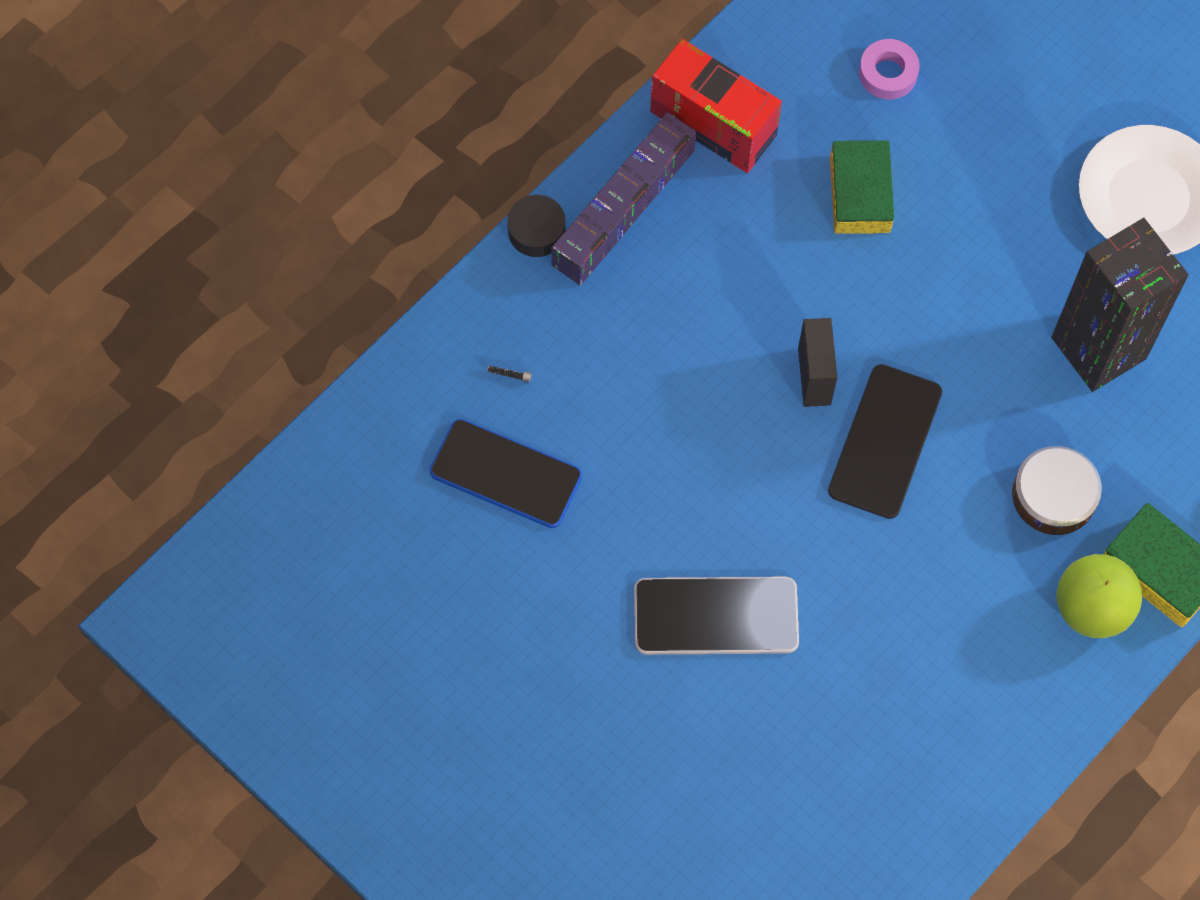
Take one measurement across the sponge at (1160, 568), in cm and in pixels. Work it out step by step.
Actual size ≈ 7.3 cm
Endpoints: (1142, 591), (1187, 535)
Size in the image = √((1187 - 1142)² + (591 - 535)²) = 72 px
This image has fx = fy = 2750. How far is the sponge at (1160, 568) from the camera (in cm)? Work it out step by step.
Distance = focal length · actual size / size in the image = 2750 · 7.3 / 72 = 278.8 cm
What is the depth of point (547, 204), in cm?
284.2
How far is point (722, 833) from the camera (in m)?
2.633
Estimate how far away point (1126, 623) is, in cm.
265.8
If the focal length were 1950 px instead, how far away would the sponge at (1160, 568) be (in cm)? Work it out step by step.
Distance = focal length · actual size / size in the image = 1950 · 7.3 / 72 = 197.7 cm
